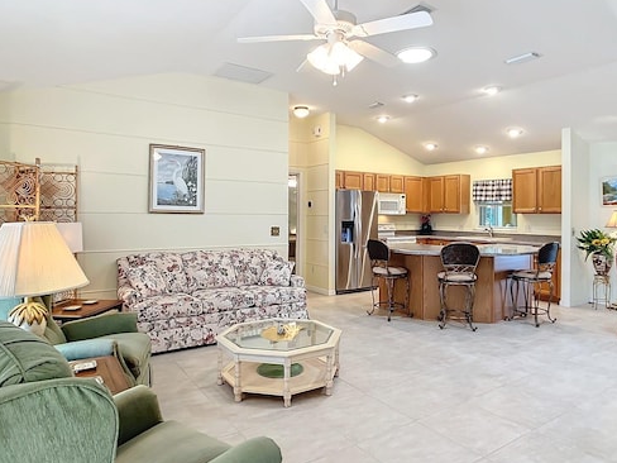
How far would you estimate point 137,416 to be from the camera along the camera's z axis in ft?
6.18

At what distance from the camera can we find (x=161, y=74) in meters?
5.01

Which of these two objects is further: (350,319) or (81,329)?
(350,319)

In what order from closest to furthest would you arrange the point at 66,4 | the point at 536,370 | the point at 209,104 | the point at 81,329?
the point at 66,4 → the point at 81,329 → the point at 536,370 → the point at 209,104

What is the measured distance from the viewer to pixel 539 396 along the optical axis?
3228mm

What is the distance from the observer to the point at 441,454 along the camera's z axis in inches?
97.3

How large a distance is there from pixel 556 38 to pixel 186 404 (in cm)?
444

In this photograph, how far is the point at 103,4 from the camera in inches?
109

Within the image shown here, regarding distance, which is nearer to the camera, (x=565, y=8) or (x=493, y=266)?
(x=565, y=8)

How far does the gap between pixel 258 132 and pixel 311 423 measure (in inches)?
155

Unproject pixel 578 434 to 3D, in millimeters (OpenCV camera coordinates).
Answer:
(1681, 1255, 2679)

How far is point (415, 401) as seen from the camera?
124 inches

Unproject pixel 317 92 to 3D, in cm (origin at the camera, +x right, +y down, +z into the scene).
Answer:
(14, -194, 580)

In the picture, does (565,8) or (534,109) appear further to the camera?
(534,109)

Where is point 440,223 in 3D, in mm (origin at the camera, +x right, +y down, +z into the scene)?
(2790, -188, 8862)

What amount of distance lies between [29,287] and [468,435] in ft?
8.36

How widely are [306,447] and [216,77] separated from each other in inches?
173

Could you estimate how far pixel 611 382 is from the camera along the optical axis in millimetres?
3475

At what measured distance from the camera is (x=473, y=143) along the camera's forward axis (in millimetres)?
7440

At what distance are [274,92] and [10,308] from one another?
4.26 metres

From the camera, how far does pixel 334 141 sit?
7059mm

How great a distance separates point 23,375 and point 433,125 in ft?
23.2

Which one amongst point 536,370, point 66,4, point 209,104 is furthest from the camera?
point 209,104
